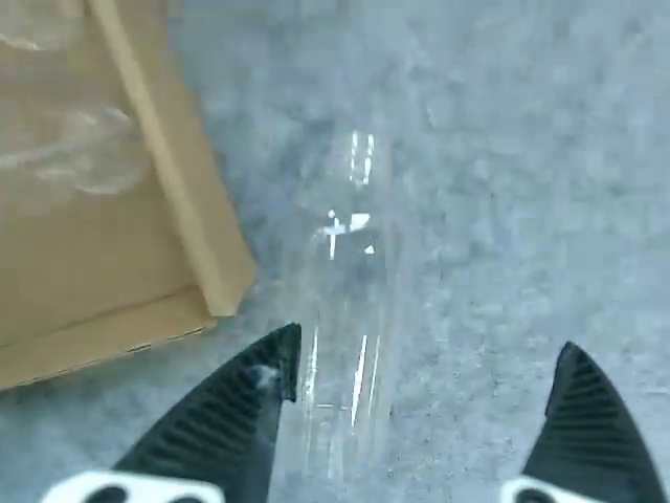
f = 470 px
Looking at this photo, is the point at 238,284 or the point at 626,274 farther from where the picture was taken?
The point at 626,274.
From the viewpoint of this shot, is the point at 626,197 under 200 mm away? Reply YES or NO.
YES.
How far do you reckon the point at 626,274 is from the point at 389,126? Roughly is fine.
Approx. 100 mm.
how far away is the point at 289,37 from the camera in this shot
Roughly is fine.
Approx. 158 mm.
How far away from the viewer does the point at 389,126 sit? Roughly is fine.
Approx. 162 mm.
